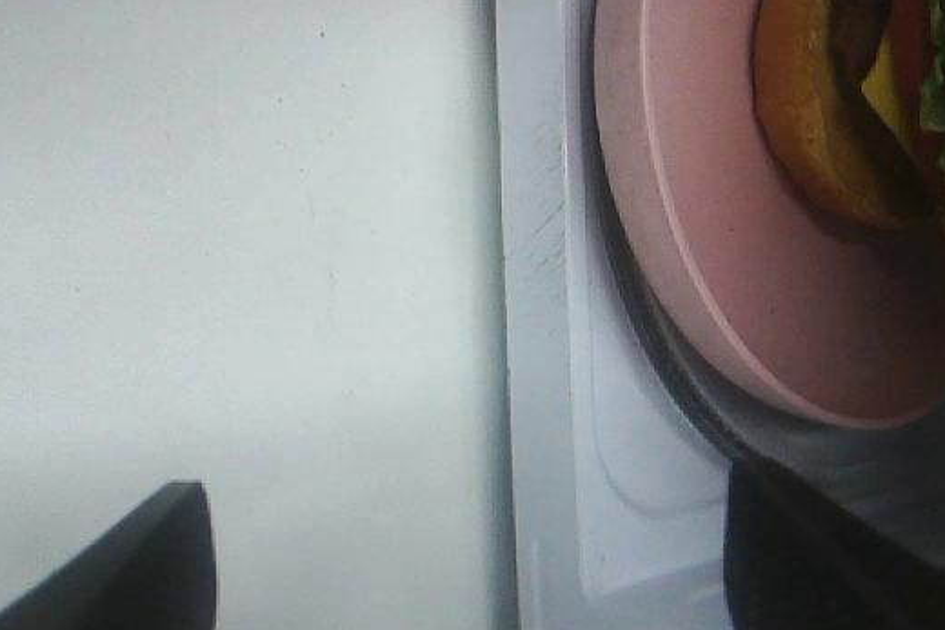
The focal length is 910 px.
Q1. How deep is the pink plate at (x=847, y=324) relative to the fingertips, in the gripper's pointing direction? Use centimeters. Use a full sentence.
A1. Ignoring sideways offset, the pink plate is ahead of the fingertips along the tool axis by 17.0 cm.

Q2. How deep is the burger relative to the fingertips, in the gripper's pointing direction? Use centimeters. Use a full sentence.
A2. Ignoring sideways offset, the burger is ahead of the fingertips along the tool axis by 15.4 cm.

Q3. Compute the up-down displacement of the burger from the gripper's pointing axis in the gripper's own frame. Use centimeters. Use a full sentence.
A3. In the wrist view, the vertical jog that puts the tool tip in line with the burger is 4.8 cm up.

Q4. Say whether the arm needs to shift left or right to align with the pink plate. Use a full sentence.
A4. To center on the pink plate, the arm must translate right.

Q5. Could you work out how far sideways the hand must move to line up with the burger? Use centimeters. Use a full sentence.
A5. Centering the tool tip on the burger calls for a sideways translation of 12.2 cm right.

